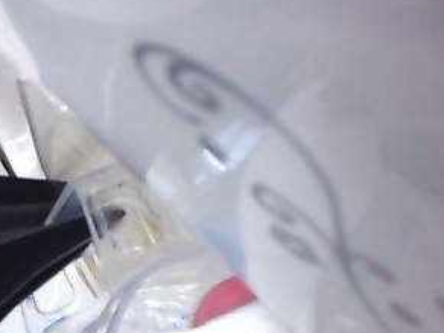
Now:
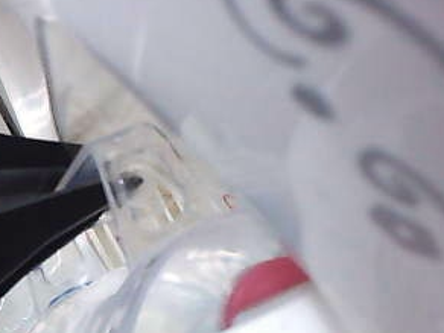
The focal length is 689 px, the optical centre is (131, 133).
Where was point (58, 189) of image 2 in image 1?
[47, 223]
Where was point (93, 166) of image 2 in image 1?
[77, 201]
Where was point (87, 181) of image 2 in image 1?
[72, 215]
